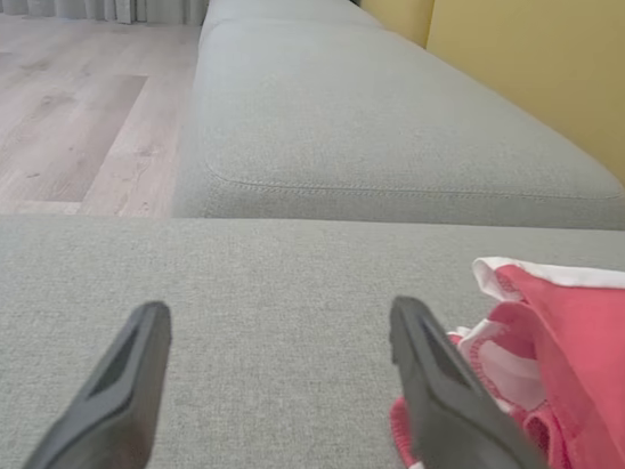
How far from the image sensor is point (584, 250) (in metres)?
0.44

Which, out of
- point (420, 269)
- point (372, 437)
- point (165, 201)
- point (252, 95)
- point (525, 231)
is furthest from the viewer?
point (165, 201)

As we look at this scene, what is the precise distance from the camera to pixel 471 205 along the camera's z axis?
642 mm

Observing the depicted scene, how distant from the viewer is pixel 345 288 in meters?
0.35

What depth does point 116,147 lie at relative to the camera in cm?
154.7

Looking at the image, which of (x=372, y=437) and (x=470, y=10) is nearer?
(x=372, y=437)

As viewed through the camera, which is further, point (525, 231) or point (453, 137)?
point (453, 137)

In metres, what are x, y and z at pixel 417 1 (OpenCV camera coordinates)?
(0.300, -0.666, 1.654)

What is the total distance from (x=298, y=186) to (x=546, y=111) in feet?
1.86

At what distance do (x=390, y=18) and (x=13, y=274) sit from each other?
1.74 m

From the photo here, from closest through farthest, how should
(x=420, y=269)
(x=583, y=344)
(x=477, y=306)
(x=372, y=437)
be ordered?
(x=583, y=344), (x=372, y=437), (x=477, y=306), (x=420, y=269)

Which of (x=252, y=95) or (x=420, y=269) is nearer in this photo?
(x=420, y=269)

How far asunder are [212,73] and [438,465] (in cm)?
99.5

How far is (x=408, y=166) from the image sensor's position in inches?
25.77

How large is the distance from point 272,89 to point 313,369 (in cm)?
62.0

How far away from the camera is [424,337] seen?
3.68 inches

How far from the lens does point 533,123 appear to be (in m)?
0.84

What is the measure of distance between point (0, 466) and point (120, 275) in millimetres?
153

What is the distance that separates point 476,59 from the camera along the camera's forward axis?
126.9 cm

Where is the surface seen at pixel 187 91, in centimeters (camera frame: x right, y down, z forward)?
(-48.1, -54.8, 215.2)

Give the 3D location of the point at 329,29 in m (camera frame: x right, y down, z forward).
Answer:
(0.039, -0.501, 1.395)

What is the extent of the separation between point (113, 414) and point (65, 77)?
2.40 metres

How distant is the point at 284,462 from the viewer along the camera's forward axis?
0.23m
